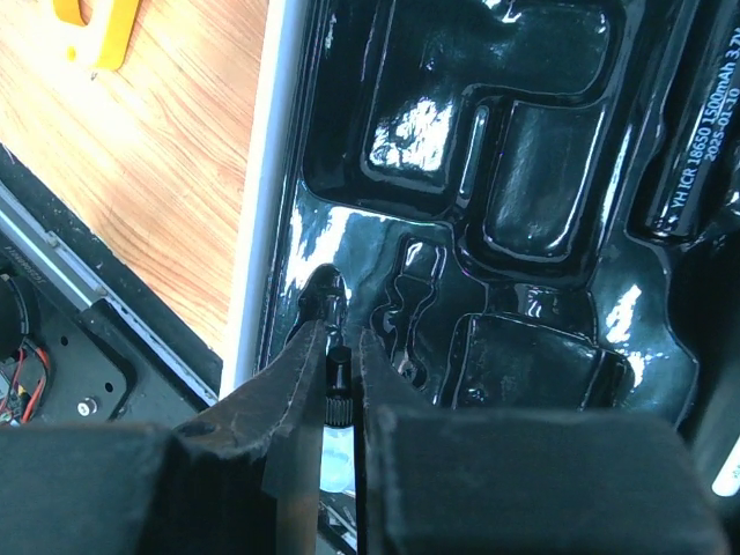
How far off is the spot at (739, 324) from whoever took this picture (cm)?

14 centimetres

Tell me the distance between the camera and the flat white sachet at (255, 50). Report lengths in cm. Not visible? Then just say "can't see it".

can't see it

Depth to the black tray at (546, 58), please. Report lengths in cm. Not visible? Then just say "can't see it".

18 centimetres

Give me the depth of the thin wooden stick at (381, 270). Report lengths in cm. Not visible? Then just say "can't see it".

can't see it

